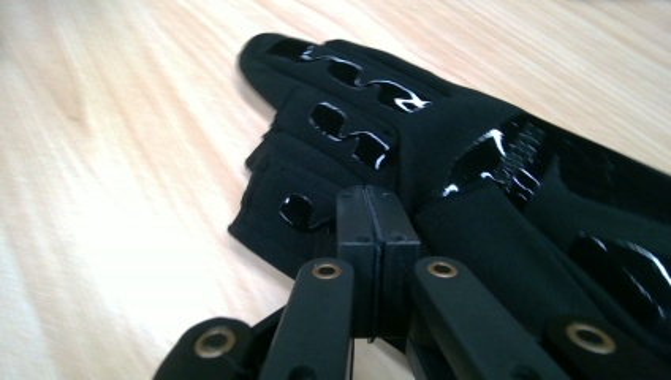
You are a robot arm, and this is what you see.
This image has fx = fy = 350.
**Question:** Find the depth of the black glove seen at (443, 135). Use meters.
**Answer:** About 0.12 m.

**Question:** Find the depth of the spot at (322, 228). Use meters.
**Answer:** About 0.10 m.

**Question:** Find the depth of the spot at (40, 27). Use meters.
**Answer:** About 0.17 m.

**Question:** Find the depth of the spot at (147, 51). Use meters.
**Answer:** About 0.16 m.

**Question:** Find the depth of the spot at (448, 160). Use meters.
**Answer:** About 0.11 m.

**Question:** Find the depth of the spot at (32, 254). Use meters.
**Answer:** About 0.12 m.

